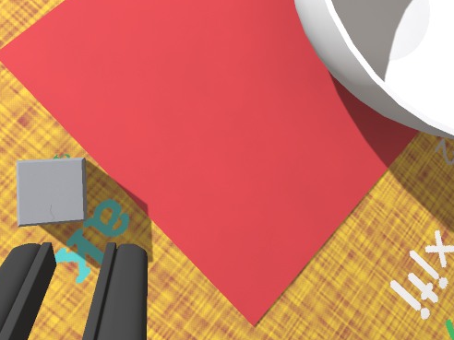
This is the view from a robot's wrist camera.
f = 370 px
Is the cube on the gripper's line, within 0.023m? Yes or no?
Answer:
No
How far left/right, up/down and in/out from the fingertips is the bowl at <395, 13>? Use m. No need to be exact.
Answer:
Right 0.16m, then up 0.02m, then forward 0.19m
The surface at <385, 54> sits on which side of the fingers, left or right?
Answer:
Right
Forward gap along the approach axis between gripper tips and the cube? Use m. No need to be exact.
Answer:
0.07m
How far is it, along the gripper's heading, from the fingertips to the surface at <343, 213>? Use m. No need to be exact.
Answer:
0.12m
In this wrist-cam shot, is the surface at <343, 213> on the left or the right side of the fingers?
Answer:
Right
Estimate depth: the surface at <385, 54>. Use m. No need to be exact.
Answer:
0.25m
